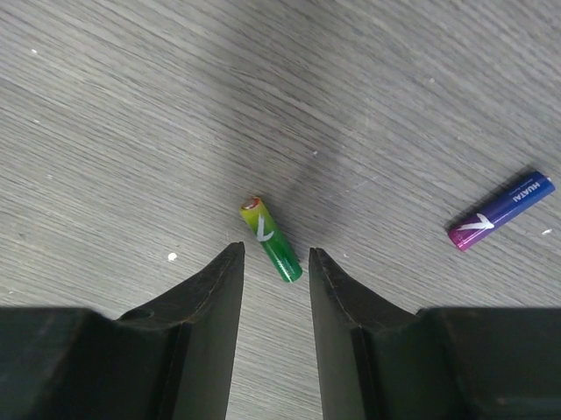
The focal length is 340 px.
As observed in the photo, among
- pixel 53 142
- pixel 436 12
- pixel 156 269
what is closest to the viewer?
pixel 436 12

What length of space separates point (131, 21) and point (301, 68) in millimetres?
59

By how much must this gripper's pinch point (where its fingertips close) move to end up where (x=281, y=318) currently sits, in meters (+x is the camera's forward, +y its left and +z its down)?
(0.033, -0.003, 0.040)

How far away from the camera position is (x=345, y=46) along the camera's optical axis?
0.117m

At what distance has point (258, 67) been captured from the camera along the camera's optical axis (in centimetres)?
12.0

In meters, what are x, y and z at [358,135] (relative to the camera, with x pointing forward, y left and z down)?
(0.132, -0.029, -0.029)

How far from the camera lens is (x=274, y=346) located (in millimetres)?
195

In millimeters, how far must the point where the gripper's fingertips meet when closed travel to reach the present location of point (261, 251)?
13

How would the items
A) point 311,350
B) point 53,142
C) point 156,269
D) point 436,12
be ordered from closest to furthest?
1. point 436,12
2. point 53,142
3. point 156,269
4. point 311,350

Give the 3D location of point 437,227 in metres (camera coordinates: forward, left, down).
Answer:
(0.153, -0.070, 0.008)

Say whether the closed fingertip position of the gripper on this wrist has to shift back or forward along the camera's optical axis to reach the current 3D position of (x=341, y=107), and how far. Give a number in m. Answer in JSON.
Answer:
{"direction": "back", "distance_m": 0.023}

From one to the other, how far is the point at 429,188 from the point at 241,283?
0.087 metres

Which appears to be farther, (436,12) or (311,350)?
(311,350)

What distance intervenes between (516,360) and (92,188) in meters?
0.154

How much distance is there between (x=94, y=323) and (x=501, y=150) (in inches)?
5.90

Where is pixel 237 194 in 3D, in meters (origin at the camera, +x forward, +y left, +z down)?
(0.146, 0.019, -0.006)

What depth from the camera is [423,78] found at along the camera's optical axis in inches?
4.78

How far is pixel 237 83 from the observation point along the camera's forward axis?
0.404ft

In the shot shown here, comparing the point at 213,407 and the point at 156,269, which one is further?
the point at 156,269

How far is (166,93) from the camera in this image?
4.92 inches

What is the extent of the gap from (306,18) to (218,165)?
0.205 ft

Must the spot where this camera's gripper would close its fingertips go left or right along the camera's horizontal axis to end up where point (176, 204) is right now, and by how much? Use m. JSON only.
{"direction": "left", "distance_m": 0.043}

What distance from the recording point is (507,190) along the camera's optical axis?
0.470 ft

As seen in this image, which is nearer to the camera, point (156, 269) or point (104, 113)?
point (104, 113)

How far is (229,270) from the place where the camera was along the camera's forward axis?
10.8 cm

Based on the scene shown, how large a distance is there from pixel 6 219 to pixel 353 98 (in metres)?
0.160

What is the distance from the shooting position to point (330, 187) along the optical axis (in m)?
0.144
